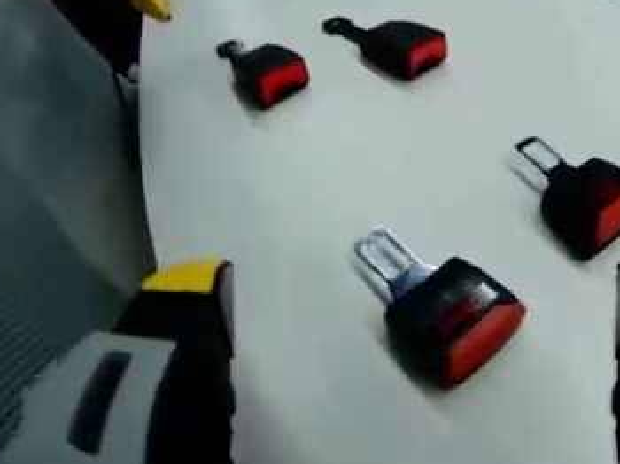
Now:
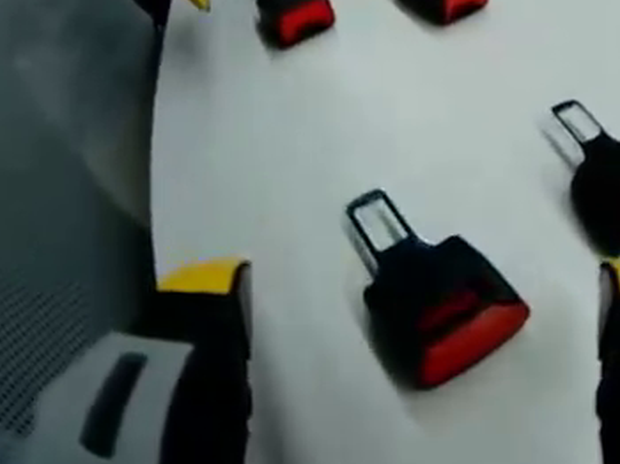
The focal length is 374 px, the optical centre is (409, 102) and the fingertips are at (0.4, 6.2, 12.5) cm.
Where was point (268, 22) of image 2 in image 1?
[244, 83]
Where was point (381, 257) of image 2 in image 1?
[392, 284]
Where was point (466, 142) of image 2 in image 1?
[445, 181]
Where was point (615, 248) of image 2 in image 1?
[585, 253]
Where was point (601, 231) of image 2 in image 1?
[572, 239]
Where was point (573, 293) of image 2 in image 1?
[556, 293]
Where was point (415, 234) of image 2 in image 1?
[418, 262]
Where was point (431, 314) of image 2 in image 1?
[448, 320]
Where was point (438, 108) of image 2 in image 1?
[415, 155]
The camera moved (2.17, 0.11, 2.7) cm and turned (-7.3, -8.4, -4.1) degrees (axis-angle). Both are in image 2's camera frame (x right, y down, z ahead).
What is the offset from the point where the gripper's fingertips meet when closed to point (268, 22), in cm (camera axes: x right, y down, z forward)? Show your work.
In image 1: (244, 83)
Lens distortion: small
Without the rotation = (244, 83) rotated by (7.3, 8.4, 4.1) degrees = (307, 27)
Disparity in x = 307 - 268 = 39 px
Pixels from centre = 307 - 409 = -102 px
Depth = (focal length · move right - pixels from centre · move ahead) / disparity = (374 · 2.17 - (-102) · 2.7) / 39 = (811.58 - (-275.4)) / 39 = 1086.98 / 39 = 27.9 cm
Right of the camera ≈ -11.2 cm
Down from the camera ≈ -6.4 cm
Offset = (right, down, depth) - fingertips = (-11.2, -6.4, 27.9) - (0.4, 6.2, 12.5) = (-11.6, -12.6, 15.4) cm
Between the fingers? no
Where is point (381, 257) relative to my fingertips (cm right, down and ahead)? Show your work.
In image 1: (392, 284)
Lens distortion: noticeable, but triangulation still works here
Without the rotation = (392, 284) rotated by (7.3, 8.4, 4.1) degrees = (436, 229)
Disparity in x = 436 - 381 = 55 px
Pixels from centre = 436 - 409 = 27 px
Depth = (focal length · move right - pixels from centre · move ahead) / disparity = (374 · 2.17 - 27 · 2.7) / 55 = (811.58 - 72.9) / 55 = 738.68 / 55 = 13.4 cm
Right of the camera ≈ -1.0 cm
Down from the camera ≈ 5.9 cm
Offset = (right, down, depth) - fingertips = (-1.0, 5.9, 13.4) - (0.4, 6.2, 12.5) = (-1.4, -0.3, 0.9) cm
Between the fingers? maybe
